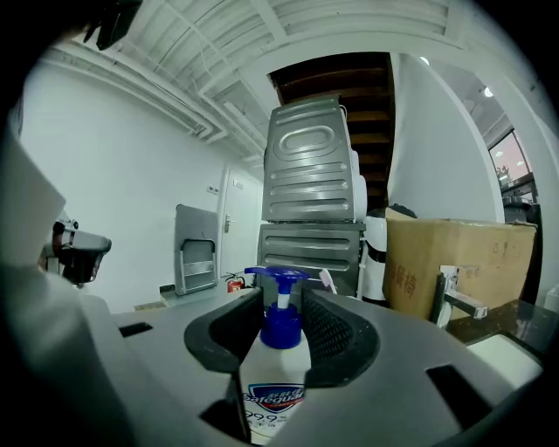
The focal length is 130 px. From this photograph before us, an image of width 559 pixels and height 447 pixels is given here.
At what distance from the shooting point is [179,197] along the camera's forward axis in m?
1.54

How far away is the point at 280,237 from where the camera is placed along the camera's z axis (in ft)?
2.19

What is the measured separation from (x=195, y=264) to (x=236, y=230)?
114.7cm

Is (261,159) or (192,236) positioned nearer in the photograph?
(192,236)

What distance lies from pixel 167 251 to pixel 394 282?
2196 millimetres

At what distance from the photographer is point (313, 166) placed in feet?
2.07

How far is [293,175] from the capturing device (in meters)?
0.67

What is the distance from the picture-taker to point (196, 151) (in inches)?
66.65

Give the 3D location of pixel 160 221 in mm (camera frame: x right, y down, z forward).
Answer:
(-1512, -46, 1314)

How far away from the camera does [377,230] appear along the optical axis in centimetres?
104.9

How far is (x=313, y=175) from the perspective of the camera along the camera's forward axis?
626 mm

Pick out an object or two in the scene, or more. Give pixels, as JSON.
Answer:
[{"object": "cardboard box", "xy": [445, 261]}, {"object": "white bottle", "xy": [277, 385]}]

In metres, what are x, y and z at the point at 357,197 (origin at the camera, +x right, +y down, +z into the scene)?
(0.351, -0.125, 0.551)

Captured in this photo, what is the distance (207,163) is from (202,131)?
521 mm

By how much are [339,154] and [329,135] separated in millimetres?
138

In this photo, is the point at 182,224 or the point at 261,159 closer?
the point at 182,224

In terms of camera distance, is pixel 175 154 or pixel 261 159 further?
pixel 261 159

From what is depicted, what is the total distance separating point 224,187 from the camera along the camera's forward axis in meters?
2.29
